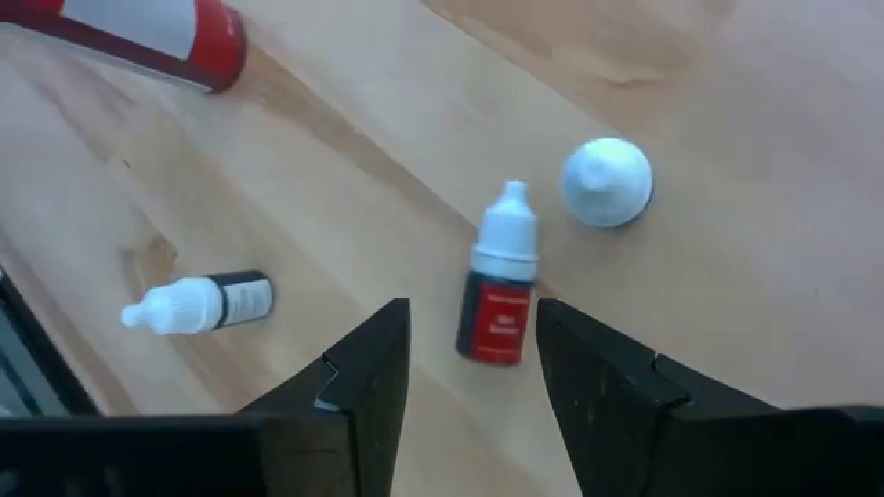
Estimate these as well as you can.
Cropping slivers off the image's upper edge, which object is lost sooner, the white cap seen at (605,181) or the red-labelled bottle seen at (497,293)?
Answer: The white cap
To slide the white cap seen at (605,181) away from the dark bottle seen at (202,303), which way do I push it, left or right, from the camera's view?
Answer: Right
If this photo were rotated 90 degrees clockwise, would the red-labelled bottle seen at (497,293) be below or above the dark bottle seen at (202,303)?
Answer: Below
